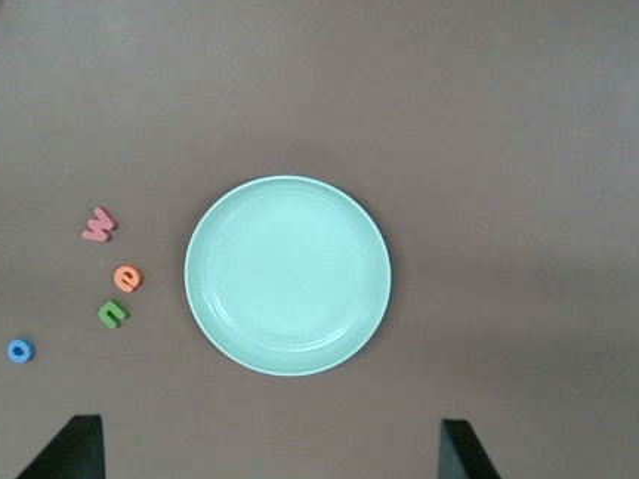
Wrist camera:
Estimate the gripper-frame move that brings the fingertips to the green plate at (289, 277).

left by 0.4 in; down by 1.6 in; forward by 15.9 in

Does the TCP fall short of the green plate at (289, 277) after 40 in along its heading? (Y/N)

N

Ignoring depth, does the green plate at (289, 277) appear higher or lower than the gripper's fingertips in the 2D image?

higher

